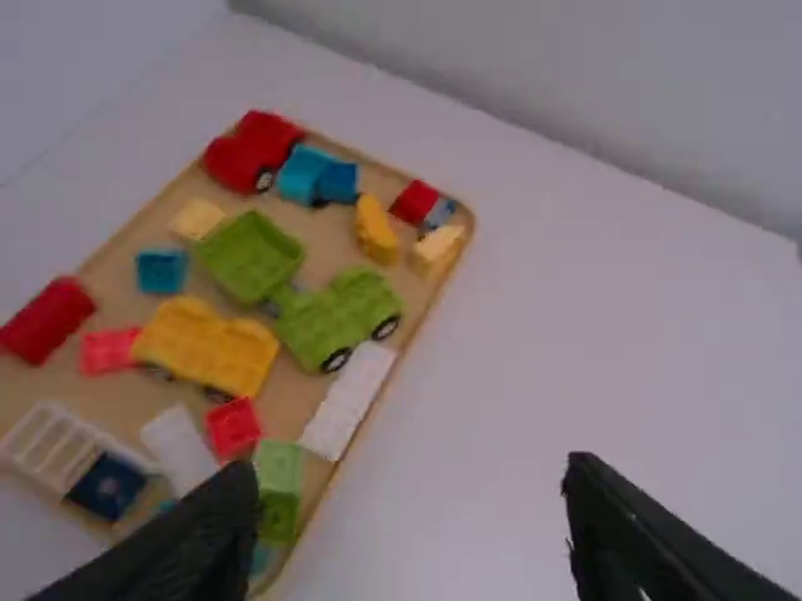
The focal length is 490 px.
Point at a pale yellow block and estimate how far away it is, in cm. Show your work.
Location: (198, 222)
Edges: (177, 236), (214, 204)
Apparent size = sqrt((214 - 177)^2 + (236 - 204)^2) = 49 px
Real size ≈ 4.3 cm
Depth = focal length * real size / apparent size = 490 * 4.3 / 49 = 43.0 cm
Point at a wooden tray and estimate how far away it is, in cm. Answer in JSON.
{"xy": [318, 495], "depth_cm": 33.4}
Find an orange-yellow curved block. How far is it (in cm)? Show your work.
Location: (375, 232)
Edges: (360, 196), (389, 264)
Apparent size = sqrt((389 - 360)^2 + (264 - 196)^2) = 74 px
Real size ≈ 6.6 cm
Depth = focal length * real size / apparent size = 490 * 6.6 / 74 = 43.7 cm
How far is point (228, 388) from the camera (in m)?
0.342
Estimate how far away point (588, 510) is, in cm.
8.4
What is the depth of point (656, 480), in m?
0.373
